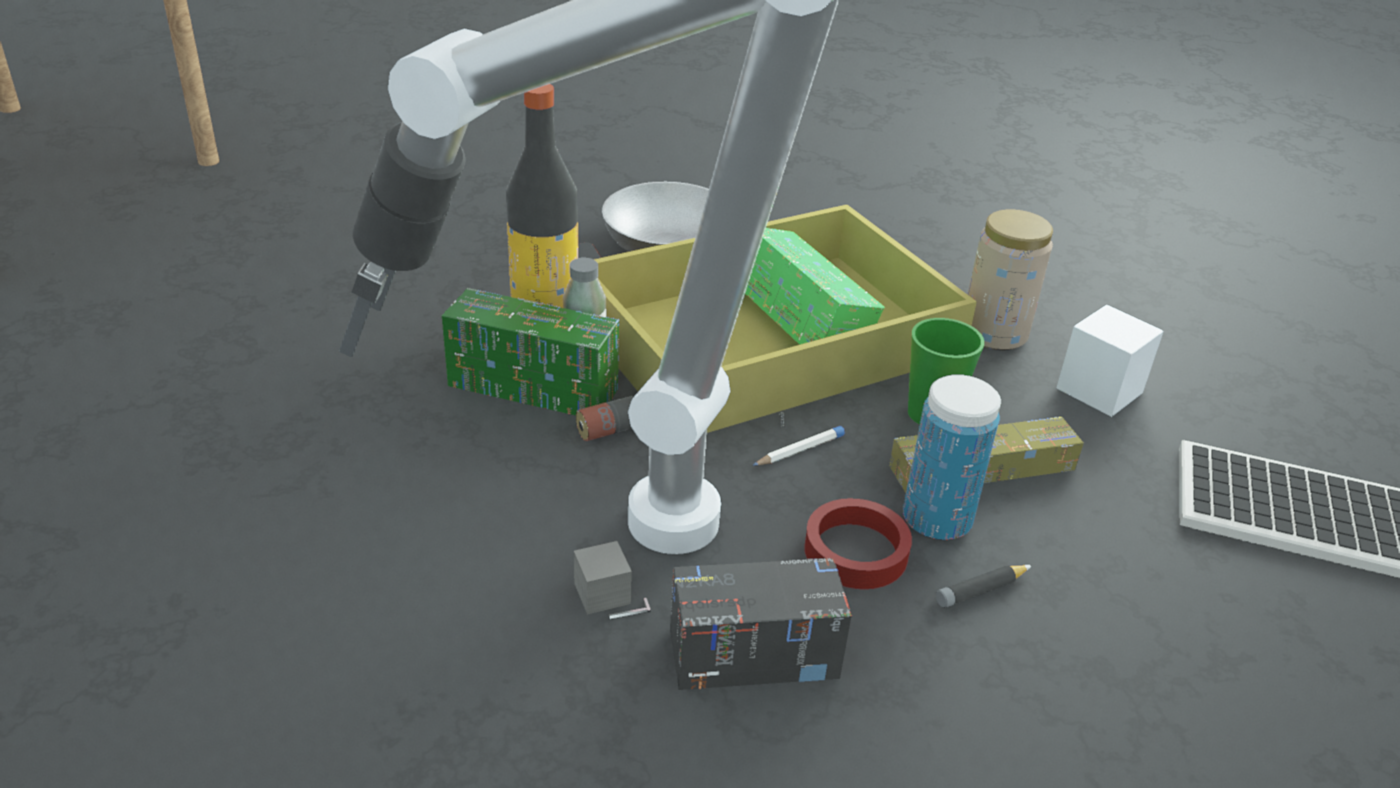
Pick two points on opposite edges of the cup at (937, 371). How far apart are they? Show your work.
Physical span ≈ 6.3 cm
Edges: (910, 370), (972, 373)
Span in pixels = sqrt((972 - 910)^2 + (373 - 370)^2) = 62 px
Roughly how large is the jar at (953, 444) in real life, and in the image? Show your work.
Physical span ≈ 15.9 cm
Edges: (930, 537), (970, 377)
Span in pixels = sqrt((970 - 930)^2 + (537 - 377)^2) = 165 px
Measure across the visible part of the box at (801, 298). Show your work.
Physical span ≈ 9.2 cm
Edges: (780, 325), (830, 264)
Span in pixels = sqrt((830 - 780)^2 + (325 - 264)^2) = 79 px
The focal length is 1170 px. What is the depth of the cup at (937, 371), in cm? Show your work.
Distance = focal length * physical span / span in pixels = 1170 * 6.3 / 62 = 118.9 cm
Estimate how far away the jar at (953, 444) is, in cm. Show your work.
Distance = focal length * physical span / span in pixels = 1170 * 15.9 / 165 = 112.7 cm
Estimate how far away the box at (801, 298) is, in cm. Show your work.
Distance = focal length * physical span / span in pixels = 1170 * 9.2 / 79 = 136.3 cm
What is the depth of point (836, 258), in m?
1.548
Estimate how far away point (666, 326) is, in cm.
139.3
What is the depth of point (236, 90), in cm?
190.0
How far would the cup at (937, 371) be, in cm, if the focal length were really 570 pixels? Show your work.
Distance = focal length * physical span / span in pixels = 570 * 6.3 / 62 = 57.9 cm
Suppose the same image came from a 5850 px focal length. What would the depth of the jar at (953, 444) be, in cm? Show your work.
Distance = focal length * physical span / span in pixels = 5850 * 15.9 / 165 = 563.7 cm
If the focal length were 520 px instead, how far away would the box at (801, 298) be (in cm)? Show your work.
Distance = focal length * physical span / span in pixels = 520 * 9.2 / 79 = 60.6 cm
